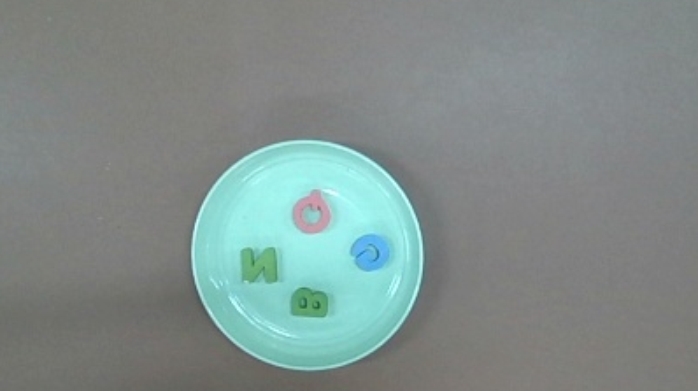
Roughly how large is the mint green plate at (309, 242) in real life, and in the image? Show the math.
Actual size ≈ 19.8 cm
Opposite edges: (192, 255), (423, 255)
Size in pixels = 423 - 192 = 231 px
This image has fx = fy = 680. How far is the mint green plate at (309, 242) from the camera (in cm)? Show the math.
Distance = focal length · actual size / size in pixels = 680 · 19.8 / 231 = 58.3 cm
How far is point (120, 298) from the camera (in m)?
0.614
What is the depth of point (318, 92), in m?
0.581
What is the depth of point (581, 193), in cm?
59.0
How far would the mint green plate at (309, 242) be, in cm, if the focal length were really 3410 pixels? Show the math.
Distance = focal length · actual size / size in pixels = 3410 · 19.8 / 231 = 292.3 cm
